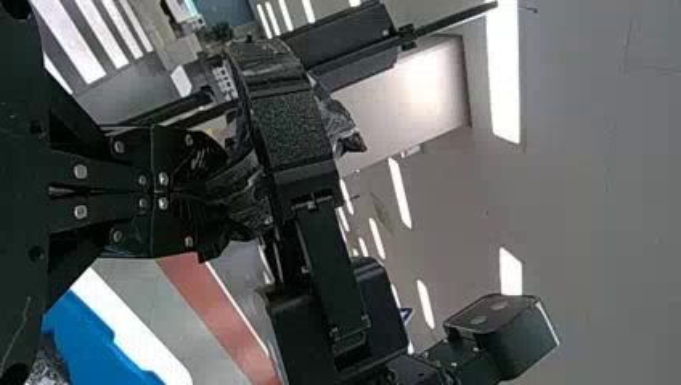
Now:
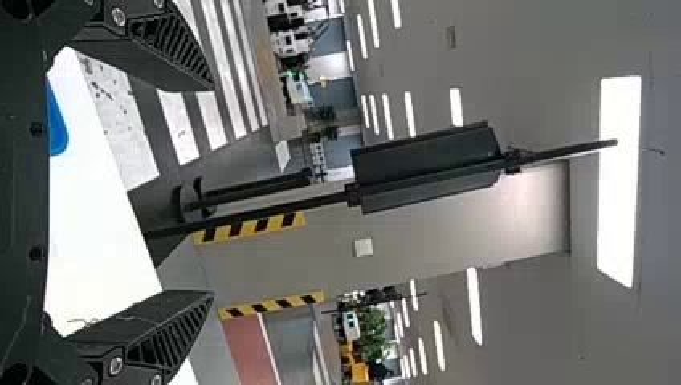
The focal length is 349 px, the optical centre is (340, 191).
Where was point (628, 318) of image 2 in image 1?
[519, 170]
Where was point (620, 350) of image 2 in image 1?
[515, 198]
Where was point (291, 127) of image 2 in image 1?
[183, 50]
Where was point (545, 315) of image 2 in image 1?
[458, 186]
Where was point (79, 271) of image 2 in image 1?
out of view
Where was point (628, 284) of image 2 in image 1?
[517, 141]
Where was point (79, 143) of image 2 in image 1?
out of view
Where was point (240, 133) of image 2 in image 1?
[120, 63]
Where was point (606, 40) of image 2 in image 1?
out of view
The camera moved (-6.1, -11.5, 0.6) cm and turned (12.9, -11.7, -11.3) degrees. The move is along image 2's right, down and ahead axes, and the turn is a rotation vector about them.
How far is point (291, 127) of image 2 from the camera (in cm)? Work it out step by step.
Same point in image 1: (183, 50)
Lens distortion: small
With the camera's turn undone = (183, 50) rotated by (-12.9, 11.7, 11.3) degrees = (289, 123)
Disparity in y = 123 - 127 = -4 px, too small to triangulate
Depth ≈ 714.4 cm
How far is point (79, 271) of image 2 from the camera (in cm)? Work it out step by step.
Same point in image 1: out of view, so can't triangulate
Depth ≈ 41.7 cm
